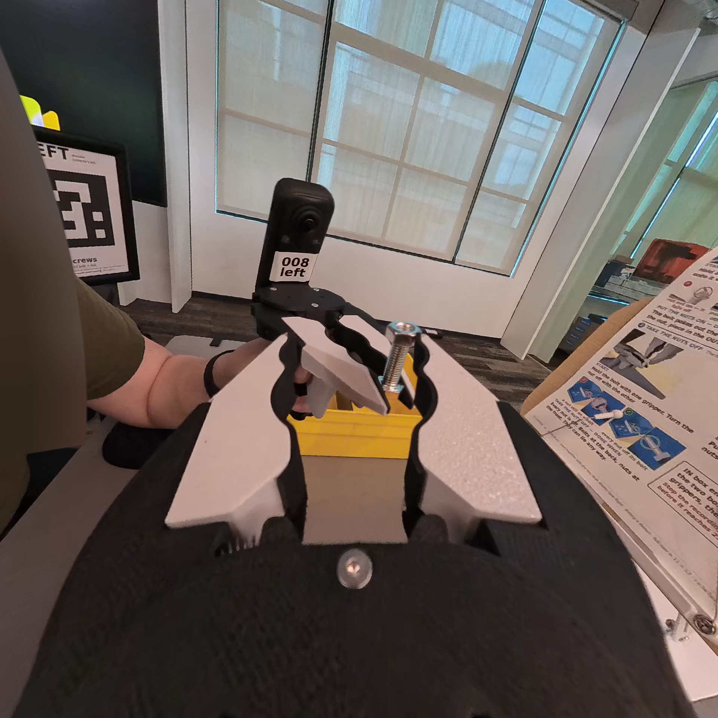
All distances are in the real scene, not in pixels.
- Euclidean distance the spot at (707, 707) to the spot at (510, 125): 347 centimeters
- the spot at (248, 287) depth value: 281 centimeters
- depth order the spot at (209, 429) vs the spot at (444, 221) - farther: the spot at (444, 221)
- the spot at (510, 125) z distance from camera: 263 centimeters
- the spot at (710, 182) observed depth: 320 centimeters
- the spot at (707, 707) depth estimate: 30 centimeters
- viewer distance to the spot at (570, 206): 292 centimeters
